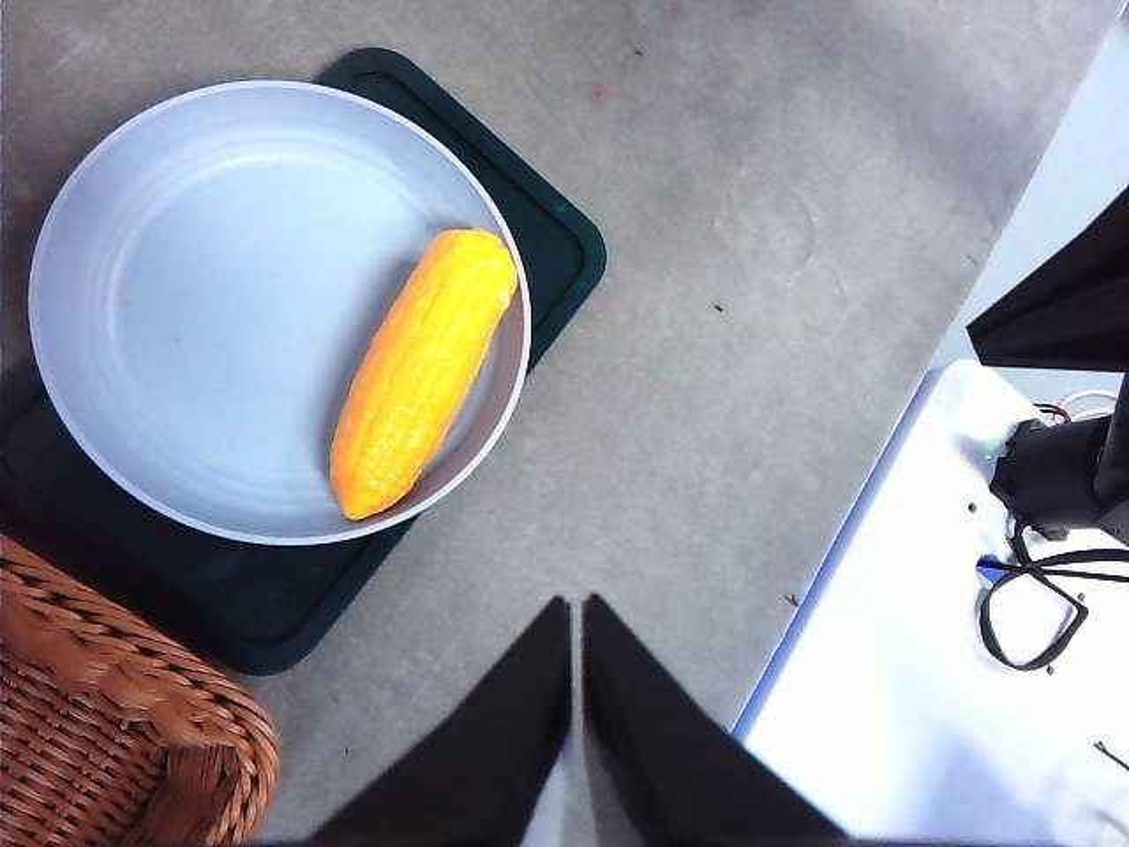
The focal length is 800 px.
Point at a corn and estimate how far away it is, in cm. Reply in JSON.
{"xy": [424, 371], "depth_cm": 34.0}
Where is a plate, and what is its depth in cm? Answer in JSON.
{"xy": [194, 283], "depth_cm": 36.1}
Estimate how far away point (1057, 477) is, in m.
0.44
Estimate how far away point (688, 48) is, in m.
0.47
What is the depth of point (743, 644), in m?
0.42
